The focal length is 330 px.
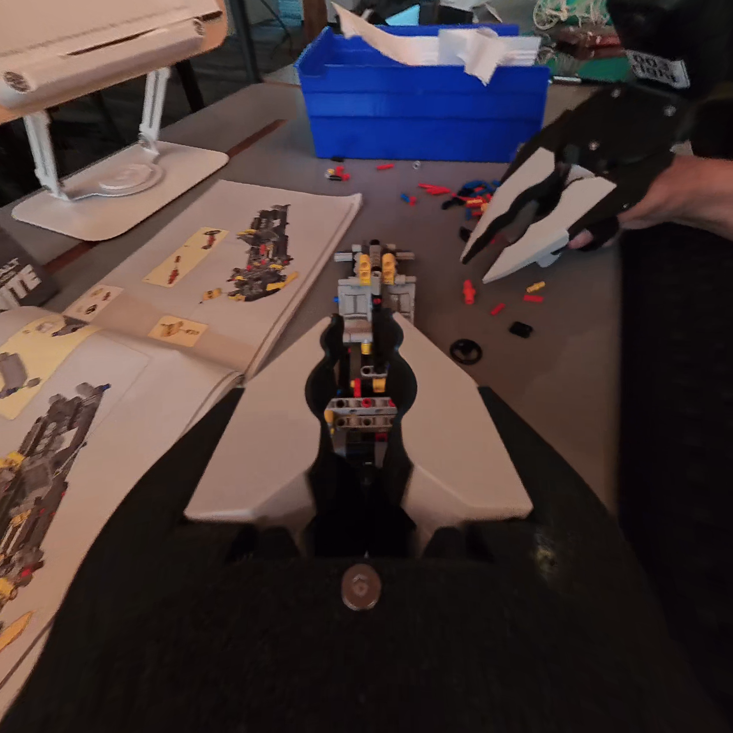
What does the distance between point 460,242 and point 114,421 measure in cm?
32.7

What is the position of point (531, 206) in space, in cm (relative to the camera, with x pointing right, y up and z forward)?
(14.3, 13.9, 28.3)

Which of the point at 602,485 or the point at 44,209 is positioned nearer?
the point at 602,485

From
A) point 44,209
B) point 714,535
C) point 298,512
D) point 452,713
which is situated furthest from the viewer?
point 44,209

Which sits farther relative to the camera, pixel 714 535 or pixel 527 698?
pixel 714 535

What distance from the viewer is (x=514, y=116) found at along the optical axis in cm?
38.1

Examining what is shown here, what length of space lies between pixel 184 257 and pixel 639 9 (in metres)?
0.368

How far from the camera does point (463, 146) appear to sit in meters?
0.418

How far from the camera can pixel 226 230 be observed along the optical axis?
35.3 centimetres

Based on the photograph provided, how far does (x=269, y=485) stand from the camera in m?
0.069

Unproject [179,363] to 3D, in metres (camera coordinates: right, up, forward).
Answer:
(-0.132, 0.003, 0.232)

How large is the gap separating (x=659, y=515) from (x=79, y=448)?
0.330m

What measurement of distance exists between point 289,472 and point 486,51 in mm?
436

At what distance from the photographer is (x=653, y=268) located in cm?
27.8

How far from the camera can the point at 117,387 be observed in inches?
8.85

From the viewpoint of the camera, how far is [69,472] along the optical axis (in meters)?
0.201

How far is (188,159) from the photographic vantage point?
0.454m

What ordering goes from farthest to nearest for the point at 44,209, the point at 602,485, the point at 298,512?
the point at 44,209
the point at 602,485
the point at 298,512

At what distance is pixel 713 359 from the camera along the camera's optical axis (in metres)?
0.221

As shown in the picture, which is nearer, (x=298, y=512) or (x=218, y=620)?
(x=218, y=620)

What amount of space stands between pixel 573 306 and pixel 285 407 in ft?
0.926

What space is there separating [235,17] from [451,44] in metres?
0.500

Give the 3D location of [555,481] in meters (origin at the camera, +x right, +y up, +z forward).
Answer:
(0.040, -0.024, 0.071)
